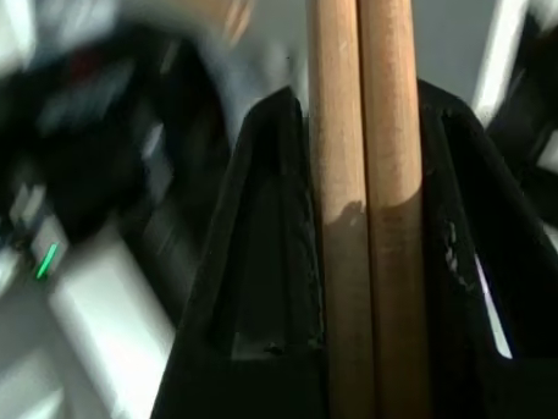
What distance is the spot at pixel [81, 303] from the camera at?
53.0 cm
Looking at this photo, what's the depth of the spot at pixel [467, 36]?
33.7 cm
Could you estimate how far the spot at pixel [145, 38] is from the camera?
80.7 cm
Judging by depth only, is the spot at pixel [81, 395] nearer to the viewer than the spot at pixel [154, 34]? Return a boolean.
true
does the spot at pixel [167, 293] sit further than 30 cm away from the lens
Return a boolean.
true
